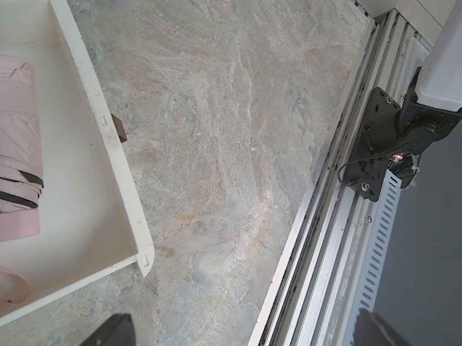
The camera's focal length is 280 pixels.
From the fingertips, the distance to the drawer located at <96, 106> comes to 235 millimeters.
